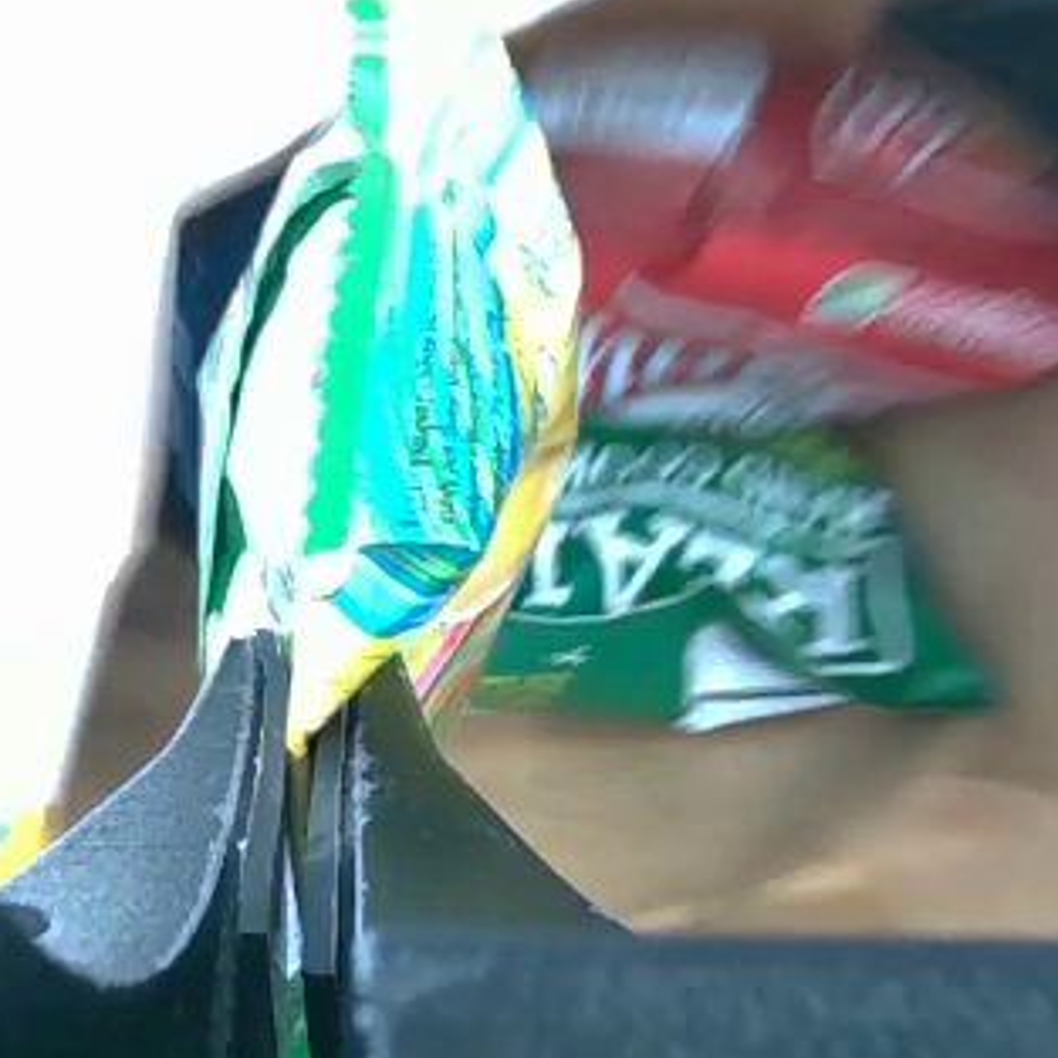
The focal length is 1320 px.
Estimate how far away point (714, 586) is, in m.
0.366
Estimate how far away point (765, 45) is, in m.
0.272
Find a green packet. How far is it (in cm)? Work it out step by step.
Location: (718, 576)
Opposite edges: (733, 722), (737, 435)
Size in pixels = √((737 − 733)² + (722 − 435)²) = 287 px
Actual size ≈ 8.2 cm
Depth = focal length × actual size ÷ size in pixels = 1320 × 8.2 ÷ 287 = 37.7 cm
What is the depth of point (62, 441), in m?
0.527
